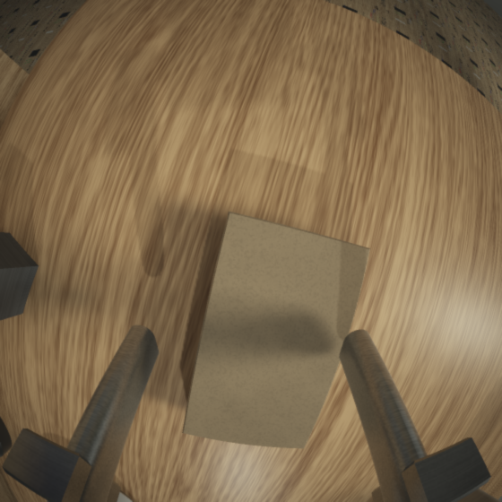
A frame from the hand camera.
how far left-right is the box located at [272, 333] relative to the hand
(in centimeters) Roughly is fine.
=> 1 right
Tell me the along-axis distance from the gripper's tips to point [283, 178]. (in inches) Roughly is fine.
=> 2
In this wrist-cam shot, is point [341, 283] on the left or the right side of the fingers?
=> right
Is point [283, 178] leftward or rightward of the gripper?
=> right
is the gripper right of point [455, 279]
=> No.
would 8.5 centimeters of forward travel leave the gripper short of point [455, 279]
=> No.
